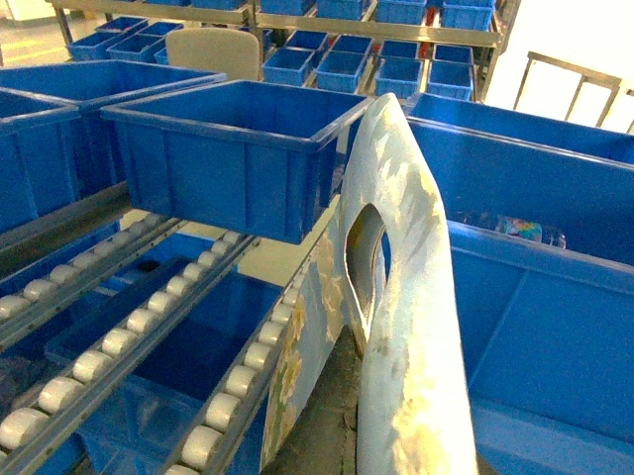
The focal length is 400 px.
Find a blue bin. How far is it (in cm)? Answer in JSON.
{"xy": [236, 155], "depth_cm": 56.5}
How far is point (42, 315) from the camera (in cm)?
47.0
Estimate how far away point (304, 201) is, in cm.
58.8
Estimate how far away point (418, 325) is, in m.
0.07
